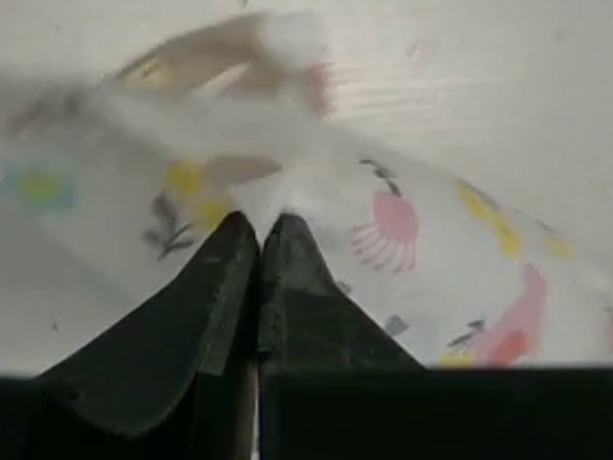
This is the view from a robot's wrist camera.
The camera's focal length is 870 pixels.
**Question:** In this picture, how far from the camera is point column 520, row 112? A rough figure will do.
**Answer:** 34 centimeters.

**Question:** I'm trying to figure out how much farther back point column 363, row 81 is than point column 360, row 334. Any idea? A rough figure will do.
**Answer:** 22 centimeters.

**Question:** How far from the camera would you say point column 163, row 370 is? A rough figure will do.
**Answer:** 8 centimeters.

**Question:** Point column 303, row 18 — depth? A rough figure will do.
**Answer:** 30 centimeters.

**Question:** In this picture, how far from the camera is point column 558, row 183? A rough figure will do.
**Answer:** 35 centimeters.

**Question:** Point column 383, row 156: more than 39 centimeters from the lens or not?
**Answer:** No.

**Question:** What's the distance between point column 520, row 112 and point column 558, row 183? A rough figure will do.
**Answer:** 3 centimeters.

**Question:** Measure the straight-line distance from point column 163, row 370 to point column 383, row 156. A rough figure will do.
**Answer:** 24 centimeters.

